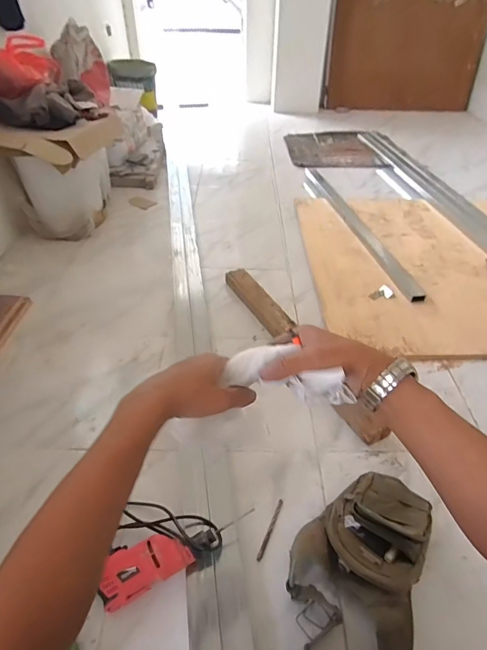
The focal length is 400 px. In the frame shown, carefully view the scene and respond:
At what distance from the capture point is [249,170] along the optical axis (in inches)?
90.57

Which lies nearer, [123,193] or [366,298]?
[366,298]

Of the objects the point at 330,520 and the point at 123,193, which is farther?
the point at 123,193

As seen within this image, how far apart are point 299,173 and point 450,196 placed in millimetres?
759

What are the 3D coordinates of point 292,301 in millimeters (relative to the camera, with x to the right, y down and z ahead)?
(164, -73, 1355)

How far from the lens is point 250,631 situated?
59.6cm

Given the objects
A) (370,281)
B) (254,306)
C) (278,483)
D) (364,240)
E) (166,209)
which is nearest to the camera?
(278,483)

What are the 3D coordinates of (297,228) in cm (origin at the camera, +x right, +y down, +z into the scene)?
(23.2, -39.7, 175.4)

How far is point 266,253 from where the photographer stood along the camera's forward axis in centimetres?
163.3

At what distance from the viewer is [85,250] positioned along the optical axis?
159.9cm

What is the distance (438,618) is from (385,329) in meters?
0.773

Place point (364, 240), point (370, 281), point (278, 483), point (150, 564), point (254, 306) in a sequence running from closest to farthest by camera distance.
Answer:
point (150, 564)
point (278, 483)
point (254, 306)
point (370, 281)
point (364, 240)

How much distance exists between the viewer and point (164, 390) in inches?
15.44

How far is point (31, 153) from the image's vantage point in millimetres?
1364

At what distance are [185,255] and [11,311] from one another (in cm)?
60.5

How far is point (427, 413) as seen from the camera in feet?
1.251

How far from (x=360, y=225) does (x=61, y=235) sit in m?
1.190

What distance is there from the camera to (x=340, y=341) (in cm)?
42.6

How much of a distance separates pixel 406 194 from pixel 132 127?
1420mm

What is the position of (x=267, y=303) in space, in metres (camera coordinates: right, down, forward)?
(0.079, -0.063, 1.303)

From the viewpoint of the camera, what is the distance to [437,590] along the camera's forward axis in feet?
2.134

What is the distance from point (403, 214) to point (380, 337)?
87.9 centimetres

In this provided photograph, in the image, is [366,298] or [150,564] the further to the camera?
[366,298]
